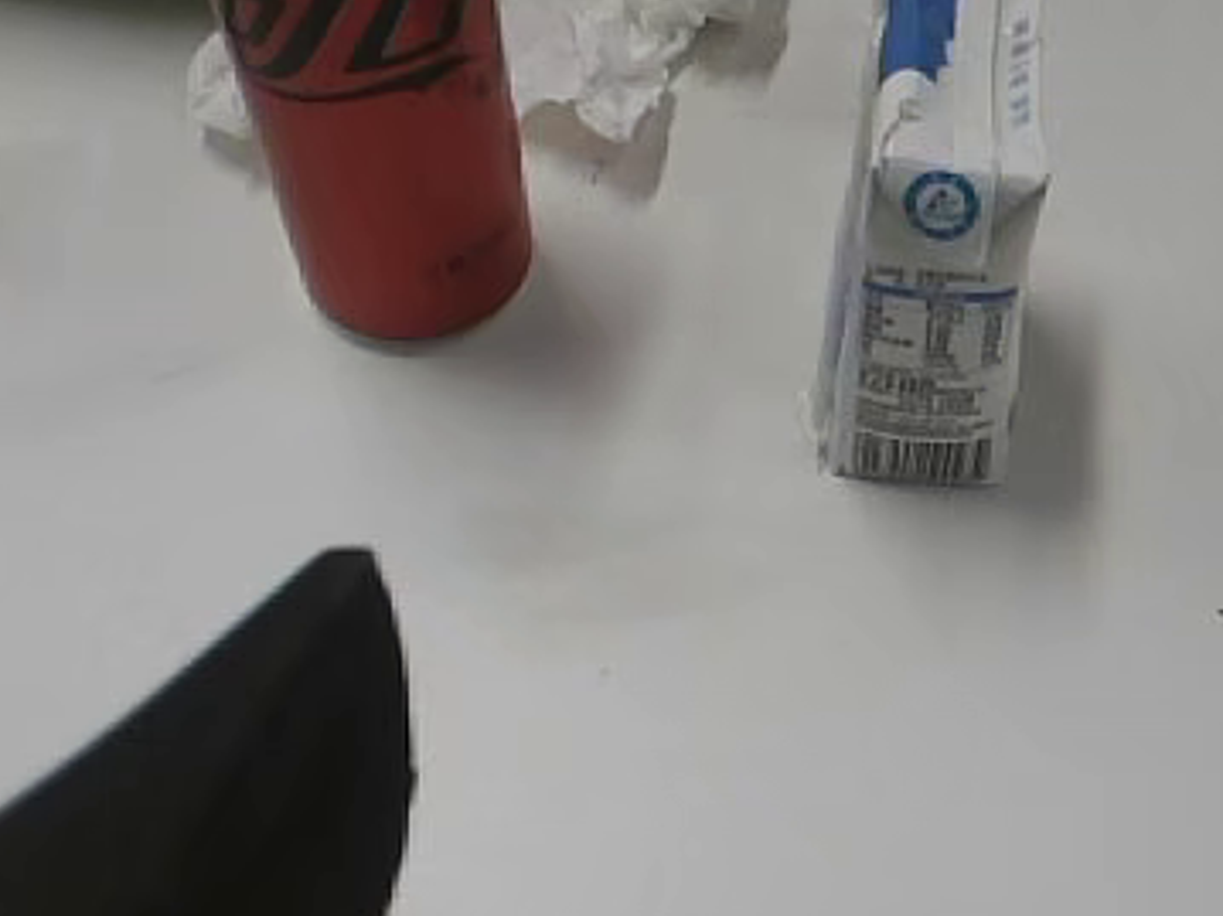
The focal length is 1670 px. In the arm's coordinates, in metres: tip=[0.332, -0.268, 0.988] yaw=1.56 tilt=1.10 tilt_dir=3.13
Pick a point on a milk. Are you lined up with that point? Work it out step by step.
Milk: pixel (938, 226)
Going straight down, the gripper lands: below the image
Offset right in the image ~ 0.022 m
Offset up in the image ~ 0.153 m
Image right, in the arm's axes = (cos(yaw), sin(yaw)) = (cos(1.56), sin(1.56)) = (0.011, 1.000)
Image up, in the arm's axes = (-sin(yaw), cos(yaw)) = (-1.000, 0.011)
Move = offset right * image right + offset up * image up = 0.022 * (0.011, 1.000) + 0.153 * (-1.000, 0.011) = (-0.153, 0.024) m
Goal = tip + move = (0.332, -0.268) + (-0.153, 0.024) = (0.179, -0.244) m
Distance to move = sqrt((-0.153)**2 + 0.024**2) = 0.155 m
Lined up (within 0.02 m)? 0.155 >= 0.02, so no
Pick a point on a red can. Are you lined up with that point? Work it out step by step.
Red can: pixel (352, 22)
Going straight down, the gripper lands: below the image
Offset right in the image ~ -0.087 m
Offset up in the image ~ 0.189 m
Image right, in the arm's axes = (cos(yaw), sin(yaw)) = (cos(1.56), sin(1.56)) = (0.011, 1.000)
Image up, in the arm's axes = (-sin(yaw), cos(yaw)) = (-1.000, 0.011)
Move = offset right * image right + offset up * image up = -0.087 * (0.011, 1.000) + 0.189 * (-1.000, 0.011) = (-0.190, -0.085) m
Goal = tip + move = (0.332, -0.268) + (-0.190, -0.085) = (0.142, -0.353) m
Distance to move = sqrt((-0.190)**2 + (-0.085)**2) = 0.208 m
Lined up (within 0.02 m)? 0.208 >= 0.02, so no
